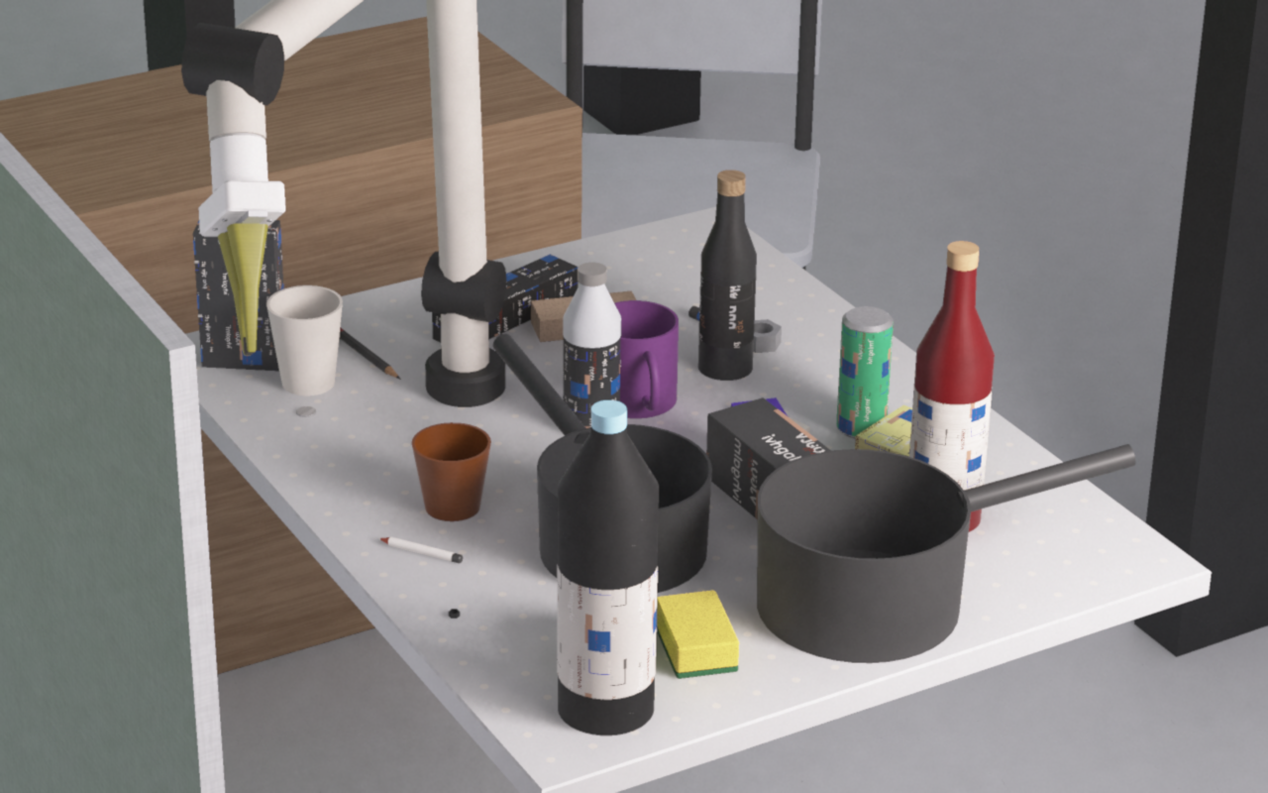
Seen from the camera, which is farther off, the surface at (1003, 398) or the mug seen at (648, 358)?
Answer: the surface at (1003, 398)
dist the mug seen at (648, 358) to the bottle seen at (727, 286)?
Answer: It comes to 0.13 m.
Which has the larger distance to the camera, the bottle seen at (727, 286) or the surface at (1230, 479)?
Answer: The surface at (1230, 479) is the more distant one.
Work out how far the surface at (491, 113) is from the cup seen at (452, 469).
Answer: Somewhere around 1.38 m.
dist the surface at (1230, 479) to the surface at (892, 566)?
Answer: I'd say 1.74 m.
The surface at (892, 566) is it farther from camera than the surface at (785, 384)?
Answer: No
